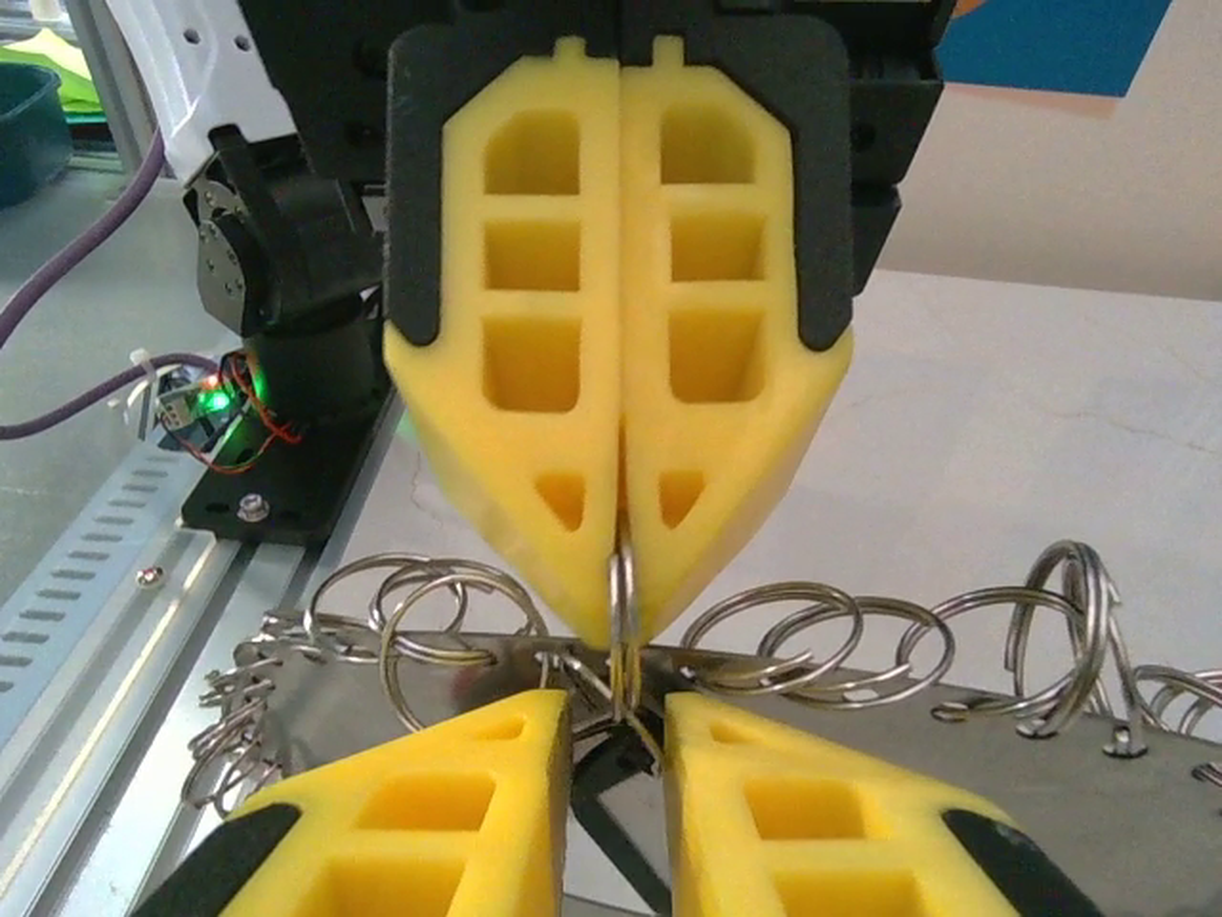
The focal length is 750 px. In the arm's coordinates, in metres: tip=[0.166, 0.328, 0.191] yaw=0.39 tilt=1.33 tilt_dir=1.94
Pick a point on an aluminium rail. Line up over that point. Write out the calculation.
Aluminium rail: at (115, 554)
Where the gripper would land: (618, 726)
Error right in the picture ≈ -0.210 m
Error up in the picture ≈ 0.176 m
Picture right, in the arm's axes = (cos(yaw), sin(yaw)) = (cos(0.39), sin(0.39)) = (0.925, 0.380)
Picture up, in the arm's axes = (-sin(yaw), cos(yaw)) = (-0.380, 0.925)
Move = error right × picture right + error up × picture up = -0.210 × (0.925, 0.380) + 0.176 × (-0.380, 0.925) = (-0.261, 0.083) m
Goal = tip + move = (0.166, 0.328) + (-0.261, 0.083) = (-0.095, 0.411) m
Length of the move = √((-0.261)² + 0.083²) = 0.274 m
Already lined up (within 0.02 m)? 0.274 ≥ 0.02, so no
